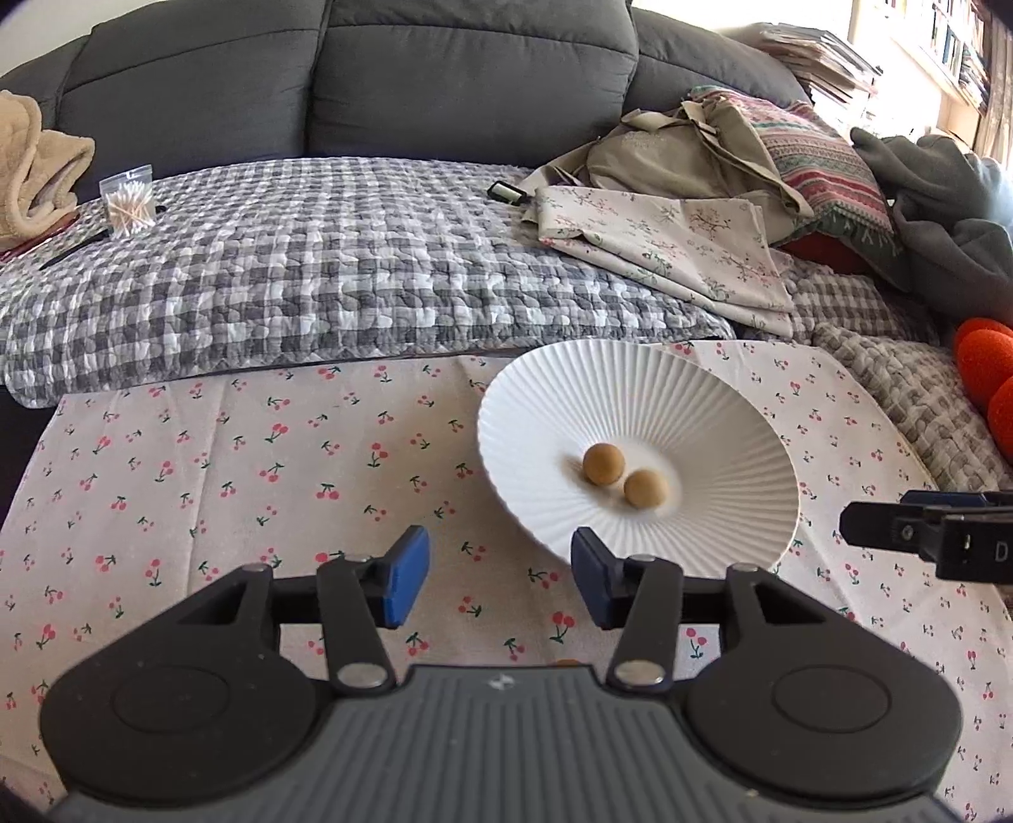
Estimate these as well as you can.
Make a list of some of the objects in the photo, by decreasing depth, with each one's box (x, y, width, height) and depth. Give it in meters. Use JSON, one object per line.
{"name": "beige canvas bag", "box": [520, 101, 294, 142], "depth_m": 0.610}
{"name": "gray sofa", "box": [0, 0, 804, 199], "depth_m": 0.530}
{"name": "floral fabric cloth", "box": [536, 185, 256, 152], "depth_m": 0.512}
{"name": "gray checkered quilt", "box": [772, 250, 168, 95], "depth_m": 0.504}
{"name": "striped woven pillow", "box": [691, 86, 211, 193], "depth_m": 0.484}
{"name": "gray checkered quilt", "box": [0, 158, 734, 249], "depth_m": 0.362}
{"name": "small wooden ball", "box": [582, 443, 43, 43], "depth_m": 0.292}
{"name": "small wooden ball", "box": [624, 469, 44, 40], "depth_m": 0.282}
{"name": "white fluted bowl", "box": [478, 339, 321, 238], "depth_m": 0.282}
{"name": "floral fabric cloth", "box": [0, 341, 1013, 479], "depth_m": 0.240}

